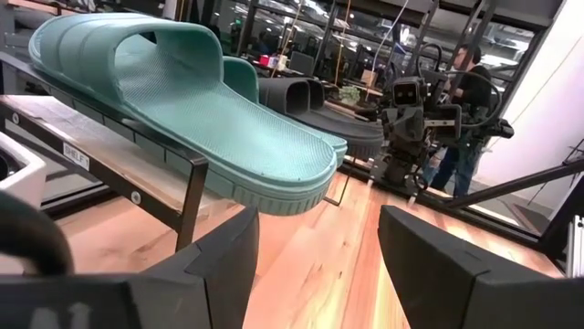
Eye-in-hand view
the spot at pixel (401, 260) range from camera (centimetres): 8.8
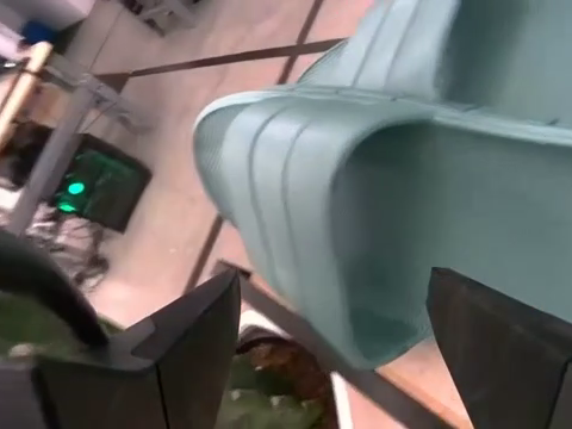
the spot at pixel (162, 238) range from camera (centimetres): 223.1
